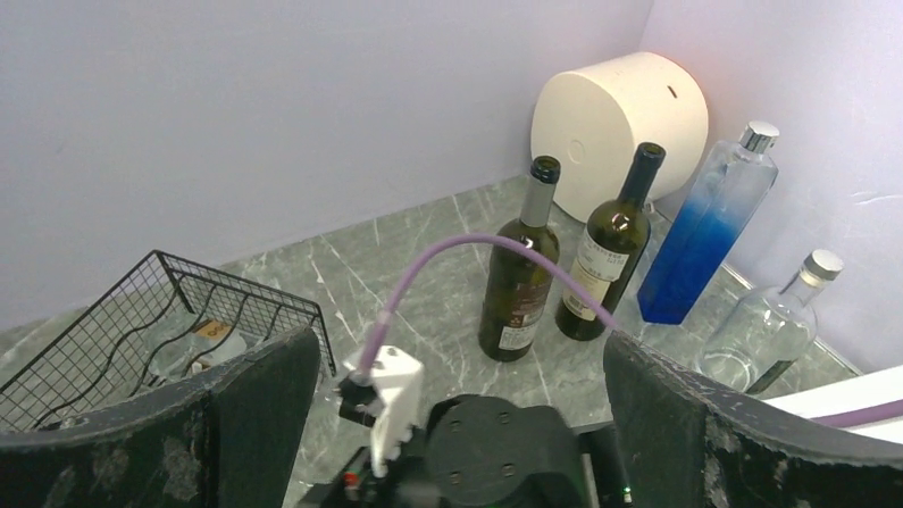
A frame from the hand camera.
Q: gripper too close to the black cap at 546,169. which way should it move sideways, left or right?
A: Left
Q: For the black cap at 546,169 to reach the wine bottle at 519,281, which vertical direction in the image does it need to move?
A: Down
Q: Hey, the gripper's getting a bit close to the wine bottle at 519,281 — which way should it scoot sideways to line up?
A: Right
